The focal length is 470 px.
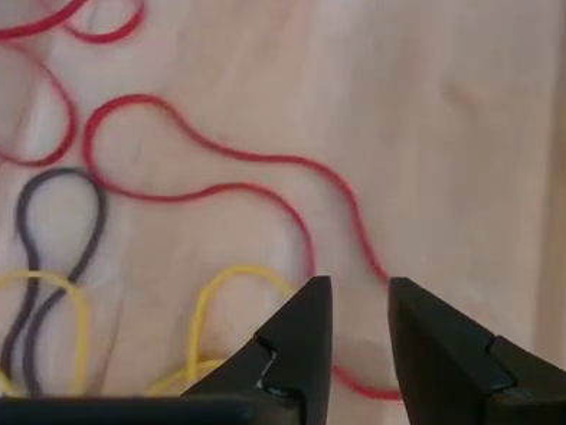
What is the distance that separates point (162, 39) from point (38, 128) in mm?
52

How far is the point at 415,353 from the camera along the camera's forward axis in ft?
0.288

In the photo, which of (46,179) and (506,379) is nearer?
(506,379)

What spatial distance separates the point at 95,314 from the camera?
0.155 metres

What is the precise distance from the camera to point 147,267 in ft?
0.512

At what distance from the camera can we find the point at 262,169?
6.25 inches

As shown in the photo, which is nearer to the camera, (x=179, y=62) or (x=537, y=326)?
(x=537, y=326)

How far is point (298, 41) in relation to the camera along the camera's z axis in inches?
6.54

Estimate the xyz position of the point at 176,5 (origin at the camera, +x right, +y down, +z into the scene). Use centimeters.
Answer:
(-3.8, -7.4, 17.3)

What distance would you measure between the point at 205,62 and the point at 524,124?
0.112 metres

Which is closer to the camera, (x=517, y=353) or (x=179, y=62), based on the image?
(x=517, y=353)

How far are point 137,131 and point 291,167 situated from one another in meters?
0.054

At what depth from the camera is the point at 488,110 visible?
0.155 metres

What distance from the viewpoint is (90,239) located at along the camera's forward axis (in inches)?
6.29

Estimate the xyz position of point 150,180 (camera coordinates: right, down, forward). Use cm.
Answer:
(-4.4, -1.0, 16.2)

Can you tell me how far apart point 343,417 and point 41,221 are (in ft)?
0.384

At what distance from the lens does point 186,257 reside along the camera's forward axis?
6.13 inches

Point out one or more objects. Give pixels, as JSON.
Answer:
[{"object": "long wavy red band", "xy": [259, 157]}]
